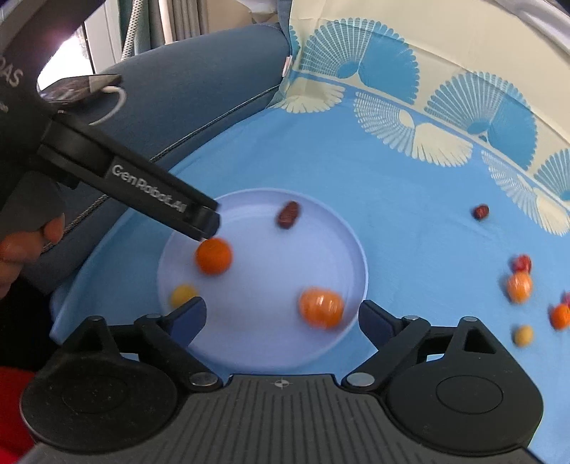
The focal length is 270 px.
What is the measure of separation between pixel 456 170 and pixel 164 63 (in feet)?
1.661

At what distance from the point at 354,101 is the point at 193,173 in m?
0.379

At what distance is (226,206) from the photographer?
294 millimetres

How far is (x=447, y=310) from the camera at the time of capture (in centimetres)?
23.6

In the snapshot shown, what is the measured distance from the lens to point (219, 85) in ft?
1.209

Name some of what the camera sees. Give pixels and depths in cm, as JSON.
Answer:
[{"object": "plate", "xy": [342, 228], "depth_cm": 27.4}]

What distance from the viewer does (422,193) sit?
34.8 centimetres

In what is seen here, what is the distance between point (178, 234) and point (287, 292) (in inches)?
4.94

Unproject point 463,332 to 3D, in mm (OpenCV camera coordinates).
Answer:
(63, 32, 73)

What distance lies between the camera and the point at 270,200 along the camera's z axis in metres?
0.302

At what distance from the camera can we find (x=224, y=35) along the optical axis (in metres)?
0.400

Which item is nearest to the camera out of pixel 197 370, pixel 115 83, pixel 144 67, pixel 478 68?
pixel 197 370

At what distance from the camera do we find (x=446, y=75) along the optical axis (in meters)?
0.381

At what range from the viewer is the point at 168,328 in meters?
0.092

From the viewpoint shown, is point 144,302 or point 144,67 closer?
point 144,302

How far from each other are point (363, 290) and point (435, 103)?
1.480ft

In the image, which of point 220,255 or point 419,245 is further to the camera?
point 419,245

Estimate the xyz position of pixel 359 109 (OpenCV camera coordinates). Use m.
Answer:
(0.157, -0.270, 0.491)
